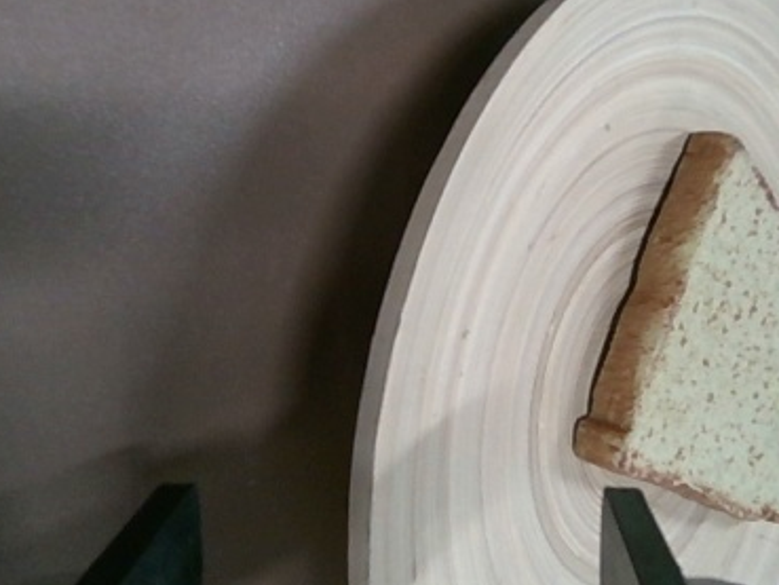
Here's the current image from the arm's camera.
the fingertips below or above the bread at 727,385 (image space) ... below
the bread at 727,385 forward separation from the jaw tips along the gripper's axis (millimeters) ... 126
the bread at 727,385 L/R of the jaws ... right
